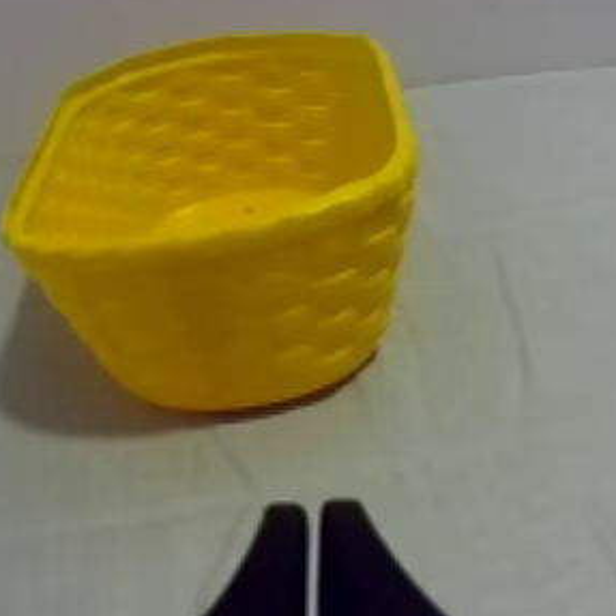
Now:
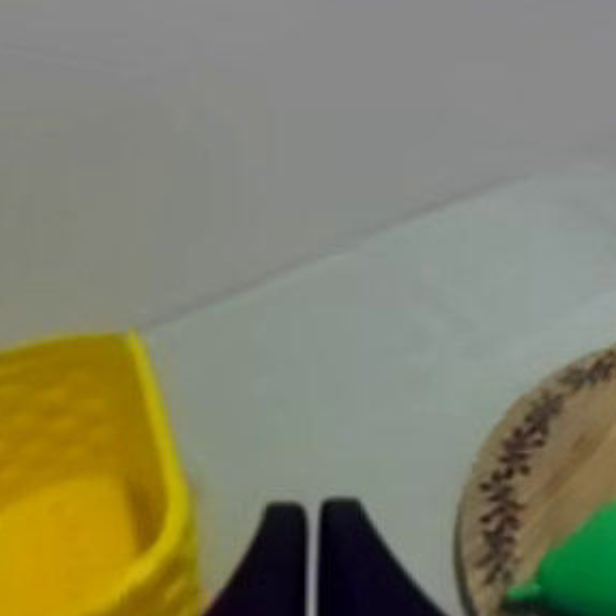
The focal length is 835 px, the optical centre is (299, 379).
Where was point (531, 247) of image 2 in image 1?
out of view
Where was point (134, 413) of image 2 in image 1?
[357, 120]
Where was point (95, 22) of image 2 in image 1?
out of view
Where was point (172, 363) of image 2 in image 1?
hidden
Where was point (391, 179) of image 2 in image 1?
out of view
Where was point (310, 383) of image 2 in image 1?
[531, 162]
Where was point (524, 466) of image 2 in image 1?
out of view
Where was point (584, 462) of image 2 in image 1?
out of view
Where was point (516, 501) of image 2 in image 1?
out of view
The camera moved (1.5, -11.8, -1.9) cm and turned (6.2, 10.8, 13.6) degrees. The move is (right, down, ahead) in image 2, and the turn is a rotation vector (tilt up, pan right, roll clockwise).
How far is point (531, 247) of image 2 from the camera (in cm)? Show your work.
In image 1: out of view, so can't triangulate
Estimated depth ≈ 70.5 cm
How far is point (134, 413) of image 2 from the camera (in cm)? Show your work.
In image 1: (357, 120)
Lens distortion: too large to triangulate
Estimated depth ≈ 51.0 cm
